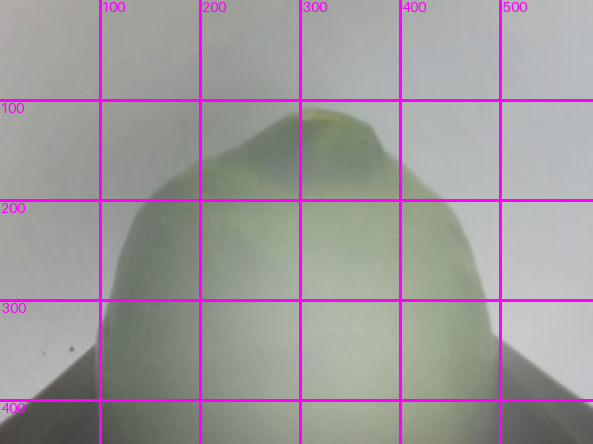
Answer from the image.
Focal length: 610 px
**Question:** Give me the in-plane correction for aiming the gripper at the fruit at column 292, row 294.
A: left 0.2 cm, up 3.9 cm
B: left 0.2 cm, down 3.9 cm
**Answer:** A

